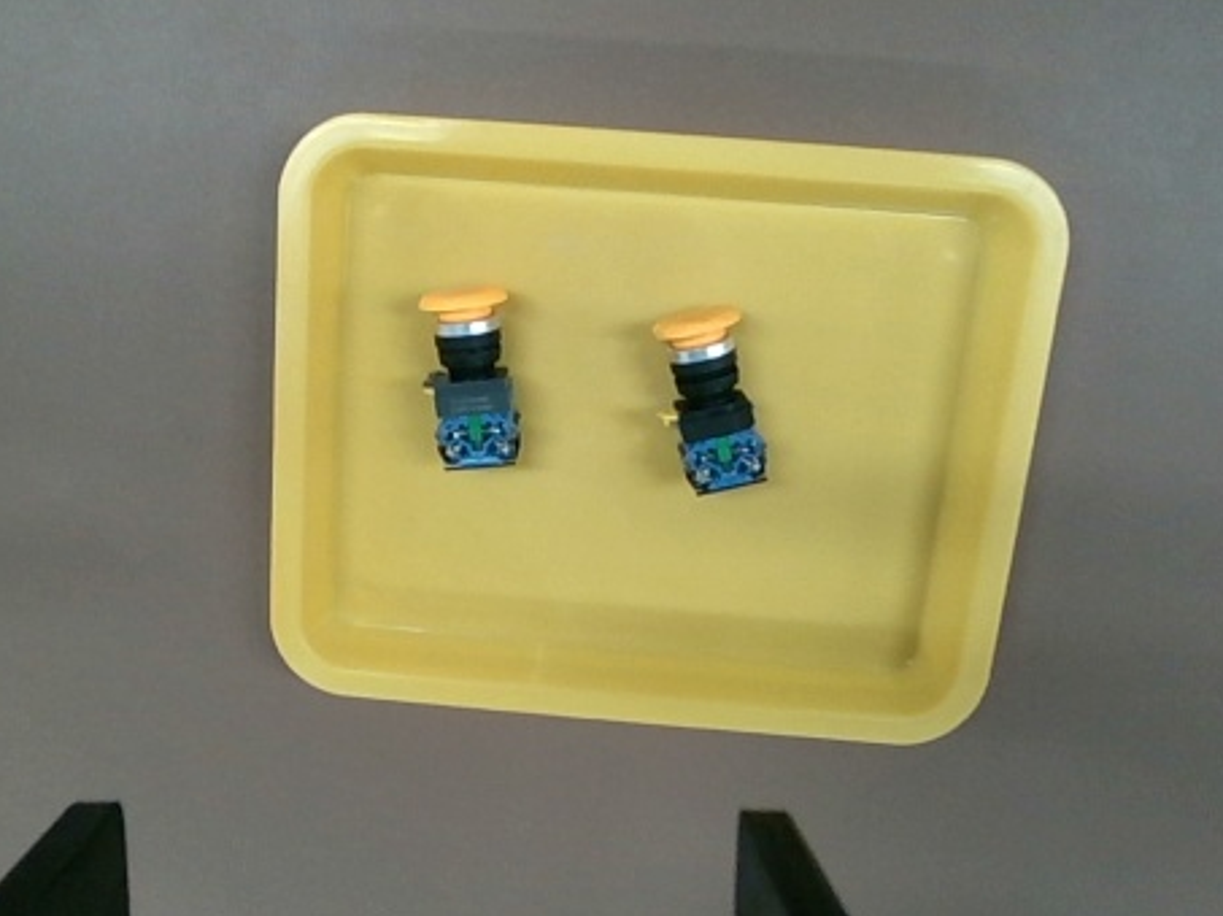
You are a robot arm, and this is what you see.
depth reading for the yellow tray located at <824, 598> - 0.500 meters.
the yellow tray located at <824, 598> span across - 0.331 meters.
